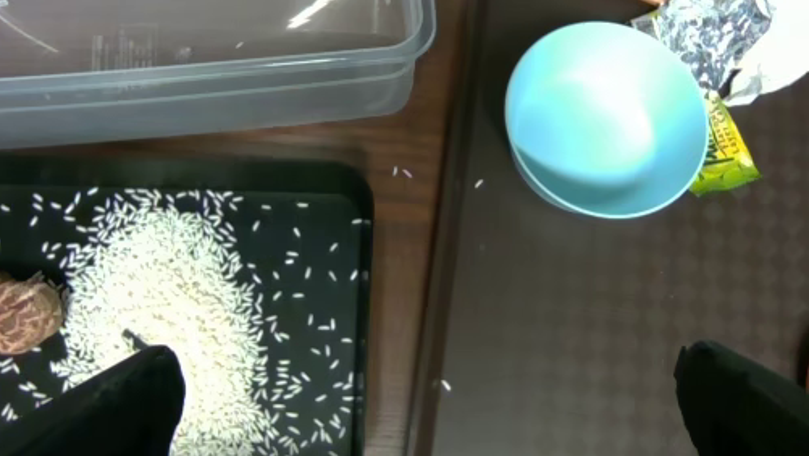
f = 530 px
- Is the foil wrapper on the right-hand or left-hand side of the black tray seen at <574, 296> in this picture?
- Right
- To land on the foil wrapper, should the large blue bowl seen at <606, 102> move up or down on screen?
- Up
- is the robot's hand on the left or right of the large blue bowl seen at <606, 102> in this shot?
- Left
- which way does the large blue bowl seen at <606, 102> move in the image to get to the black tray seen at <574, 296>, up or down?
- Down
